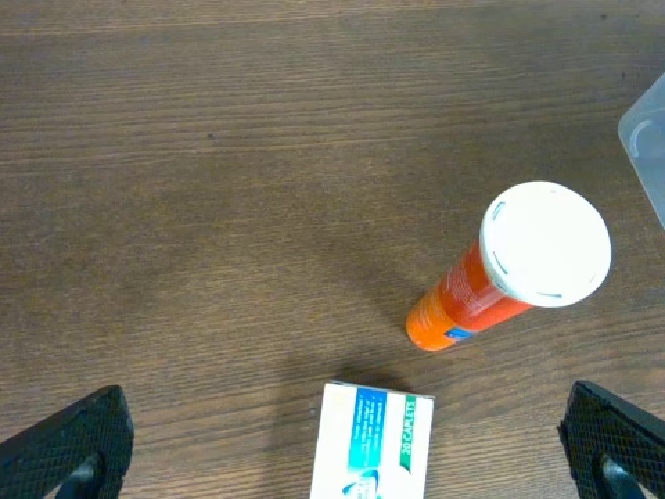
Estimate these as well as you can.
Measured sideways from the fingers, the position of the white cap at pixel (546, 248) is 2 inches right.
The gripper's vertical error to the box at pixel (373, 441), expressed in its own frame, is 4 inches down.
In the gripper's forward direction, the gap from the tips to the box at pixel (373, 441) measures 3 inches.
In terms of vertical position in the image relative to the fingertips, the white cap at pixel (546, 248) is further up.
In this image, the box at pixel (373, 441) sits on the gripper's right.
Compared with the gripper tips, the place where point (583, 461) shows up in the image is lower.
